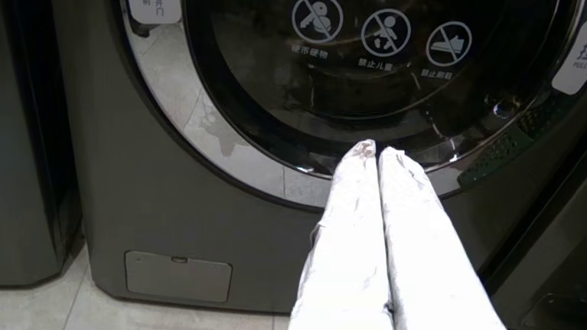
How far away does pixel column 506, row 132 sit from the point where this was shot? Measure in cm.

Approximately 62.7 cm.

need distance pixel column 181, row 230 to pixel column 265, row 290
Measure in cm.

Looks like 19.1 cm.

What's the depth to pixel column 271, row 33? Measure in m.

It's roughly 0.542 m from the lens.

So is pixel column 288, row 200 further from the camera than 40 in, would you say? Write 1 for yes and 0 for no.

0

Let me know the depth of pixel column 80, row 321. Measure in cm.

Close to 82.7 cm.

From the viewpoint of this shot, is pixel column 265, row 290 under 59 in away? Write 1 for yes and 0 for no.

1

